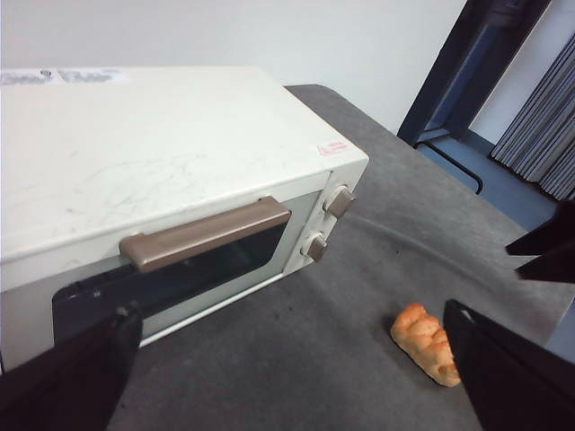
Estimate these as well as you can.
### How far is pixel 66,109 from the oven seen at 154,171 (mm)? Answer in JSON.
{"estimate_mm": 96}

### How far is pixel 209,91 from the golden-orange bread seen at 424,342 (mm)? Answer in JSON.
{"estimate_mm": 388}

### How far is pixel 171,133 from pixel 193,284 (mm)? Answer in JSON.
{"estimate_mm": 147}

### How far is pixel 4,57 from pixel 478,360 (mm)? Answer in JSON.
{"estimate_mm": 735}

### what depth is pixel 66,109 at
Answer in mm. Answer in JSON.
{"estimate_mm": 329}

